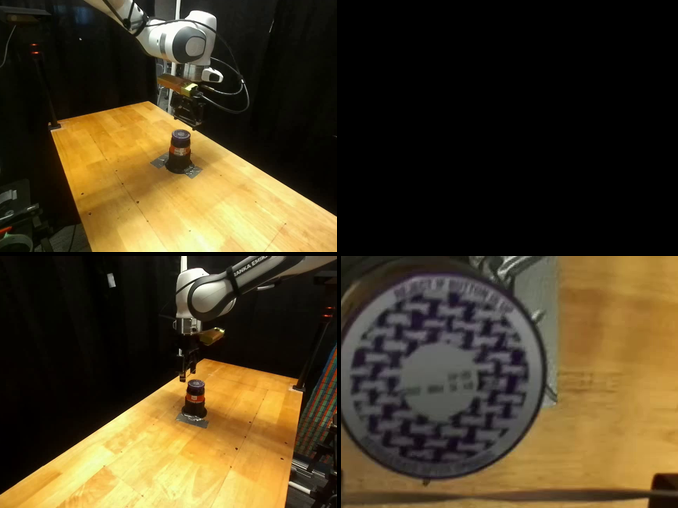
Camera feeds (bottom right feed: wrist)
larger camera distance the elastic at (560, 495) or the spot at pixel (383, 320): the elastic at (560, 495)
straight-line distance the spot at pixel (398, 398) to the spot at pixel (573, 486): 7.7 inches
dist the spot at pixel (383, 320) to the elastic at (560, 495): 8.2 inches
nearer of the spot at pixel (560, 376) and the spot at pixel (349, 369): the spot at pixel (349, 369)
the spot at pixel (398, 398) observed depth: 6.6 inches
